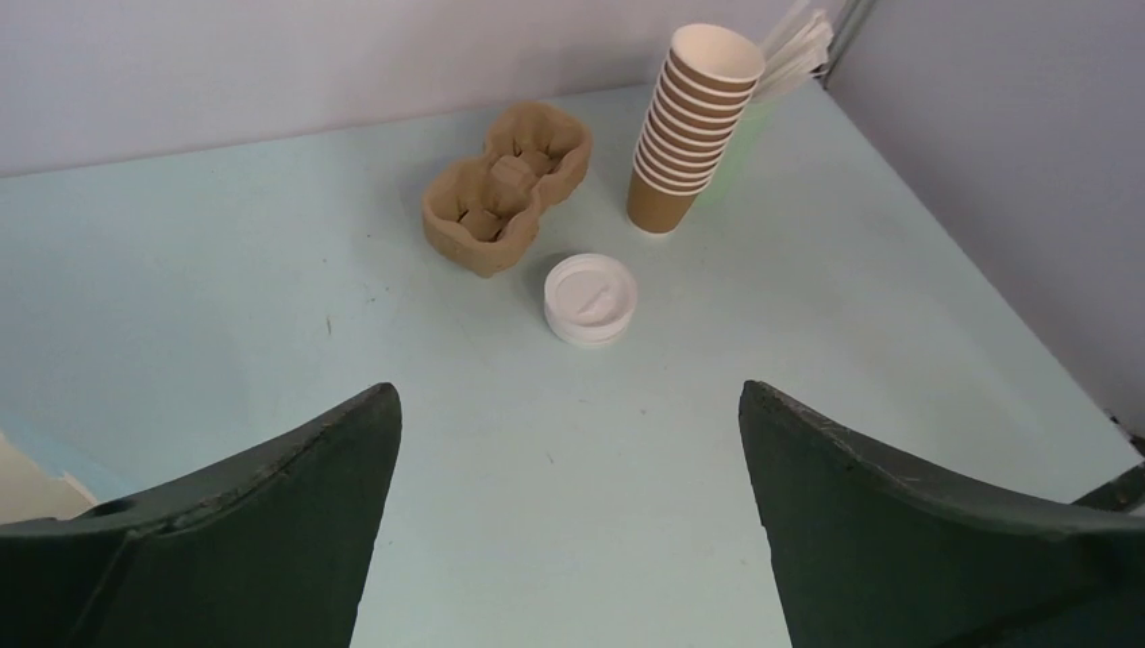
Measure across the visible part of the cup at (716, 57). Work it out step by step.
True size ≈ 8.7 cm
Opposite edges: (671, 43), (760, 72)
Apparent size = √((760 − 671)² + (72 − 43)²) = 94 px
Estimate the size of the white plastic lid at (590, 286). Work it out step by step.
True size ≈ 9.8 cm
Opposite edges: (590, 254), (590, 346)
Apparent size = 346 − 254 = 92 px
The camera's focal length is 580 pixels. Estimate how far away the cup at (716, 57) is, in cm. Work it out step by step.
Distance = focal length × true size / apparent size = 580 × 8.7 / 94 = 53.7 cm
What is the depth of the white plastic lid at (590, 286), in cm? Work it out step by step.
Distance = focal length × true size / apparent size = 580 × 9.8 / 92 = 61.8 cm
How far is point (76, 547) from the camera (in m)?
0.053
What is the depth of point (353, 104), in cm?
68.2
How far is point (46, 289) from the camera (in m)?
0.537
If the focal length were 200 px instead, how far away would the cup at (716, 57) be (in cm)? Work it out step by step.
Distance = focal length × true size / apparent size = 200 × 8.7 / 94 = 18.5 cm
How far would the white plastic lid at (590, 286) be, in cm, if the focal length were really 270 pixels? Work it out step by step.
Distance = focal length × true size / apparent size = 270 × 9.8 / 92 = 28.8 cm
